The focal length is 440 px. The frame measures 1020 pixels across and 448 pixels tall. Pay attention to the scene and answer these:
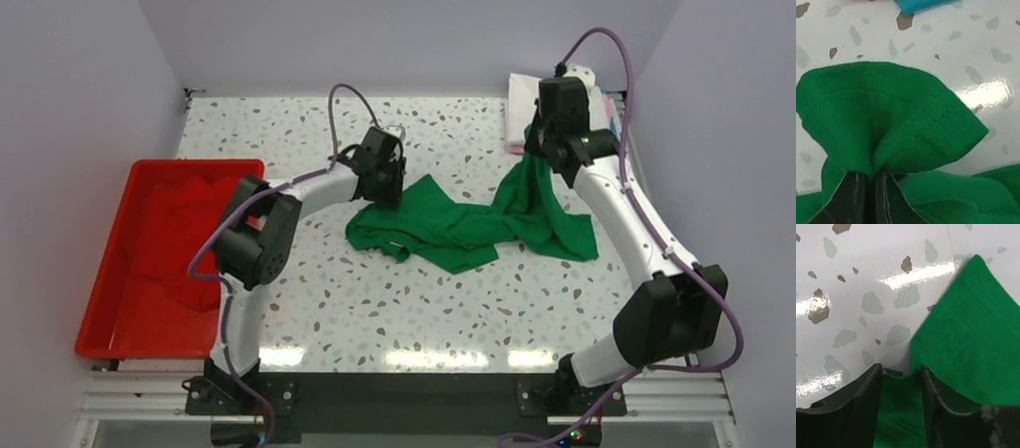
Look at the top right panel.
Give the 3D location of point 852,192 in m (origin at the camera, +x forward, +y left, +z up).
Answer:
(0.116, 0.015, -0.021)

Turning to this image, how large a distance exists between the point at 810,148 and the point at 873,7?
13.2 cm

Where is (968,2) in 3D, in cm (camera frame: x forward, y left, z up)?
(37.9, -5.1, 9.2)

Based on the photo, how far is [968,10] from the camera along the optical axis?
378 millimetres

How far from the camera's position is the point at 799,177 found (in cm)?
36.5

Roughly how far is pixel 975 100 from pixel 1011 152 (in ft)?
0.171

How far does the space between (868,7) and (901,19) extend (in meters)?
0.031

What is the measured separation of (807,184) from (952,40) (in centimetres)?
17.1

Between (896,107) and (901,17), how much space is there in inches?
9.30

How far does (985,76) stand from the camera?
1.225 feet

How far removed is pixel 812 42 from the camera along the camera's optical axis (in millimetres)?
375

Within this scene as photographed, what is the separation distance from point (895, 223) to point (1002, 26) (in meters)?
0.309

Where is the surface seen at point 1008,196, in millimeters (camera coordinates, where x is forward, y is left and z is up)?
(352, -78, -67)

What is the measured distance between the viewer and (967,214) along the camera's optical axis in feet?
0.706

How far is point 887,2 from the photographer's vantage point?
37.9 centimetres

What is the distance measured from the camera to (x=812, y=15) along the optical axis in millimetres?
377

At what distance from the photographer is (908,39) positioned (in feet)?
1.233

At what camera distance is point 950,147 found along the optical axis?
0.152 meters
